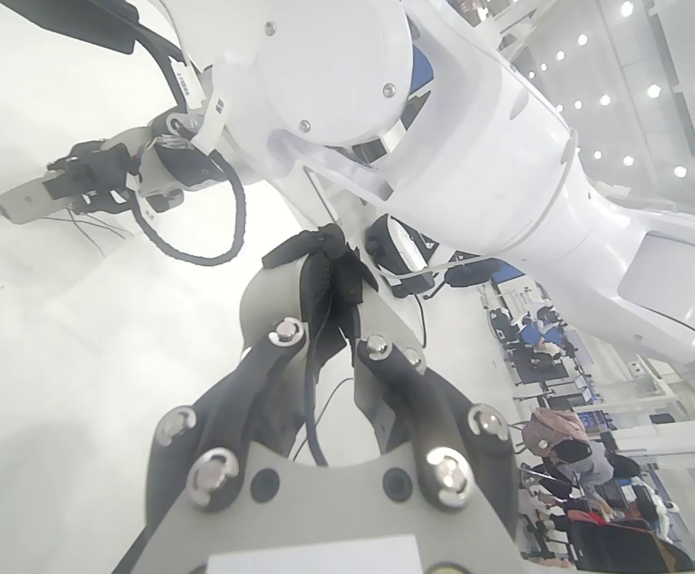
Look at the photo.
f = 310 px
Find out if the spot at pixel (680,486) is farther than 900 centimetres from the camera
no
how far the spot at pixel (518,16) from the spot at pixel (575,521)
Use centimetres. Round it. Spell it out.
seven hundred thirty-five centimetres
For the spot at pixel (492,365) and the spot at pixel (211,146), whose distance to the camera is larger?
the spot at pixel (492,365)
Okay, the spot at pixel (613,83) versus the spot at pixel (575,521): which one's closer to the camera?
the spot at pixel (575,521)
